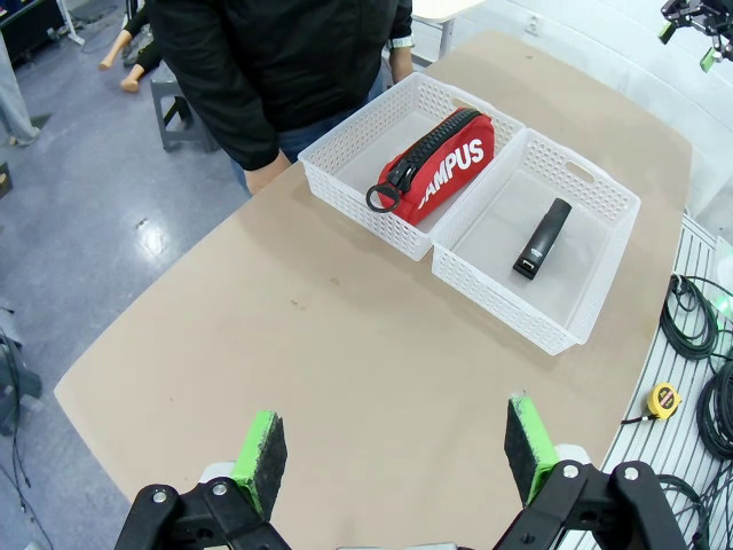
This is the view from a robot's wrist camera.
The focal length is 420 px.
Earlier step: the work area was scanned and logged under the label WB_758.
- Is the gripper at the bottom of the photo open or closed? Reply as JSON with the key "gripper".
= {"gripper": "open"}
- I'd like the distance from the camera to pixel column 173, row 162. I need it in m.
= 1.854
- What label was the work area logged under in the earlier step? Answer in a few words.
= WB_758
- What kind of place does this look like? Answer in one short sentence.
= It looks like an indoor lab or workshop with a blue-grey floor.
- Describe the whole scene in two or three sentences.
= Two white plastic baskets sit side by side on a tan table, one holding a red zippered pouch and the other a black stapler-like object. A person in a black jacket stands at the far side of the table. Black gripper parts with green-edged pads show at the bottom, and coiled black cables and a yellow tape measure lie off to the right.
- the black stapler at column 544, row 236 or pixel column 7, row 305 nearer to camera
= black stapler at column 544, row 236
